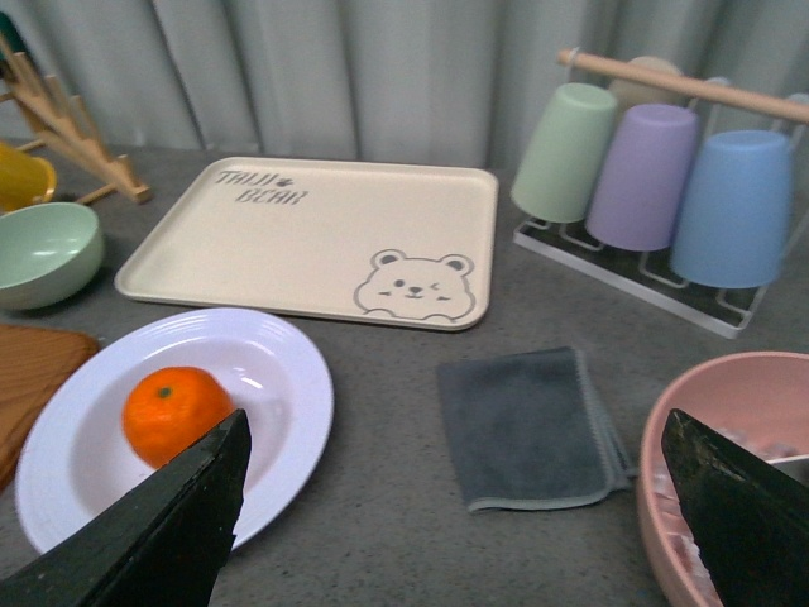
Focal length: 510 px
i wonder if the grey cloth is wider than 20 cm no
For this photo, is the pink bowl or the grey cloth closer to the camera? Answer in a sentence. Comparing the pink bowl with the grey cloth, the nearer to the camera is the pink bowl.
I'm wondering how far the grey cloth at column 532, row 436 is from the pink bowl at column 751, row 395. Answer in a sentence. The distance of the pink bowl at column 751, row 395 from the grey cloth at column 532, row 436 is about 14 cm.
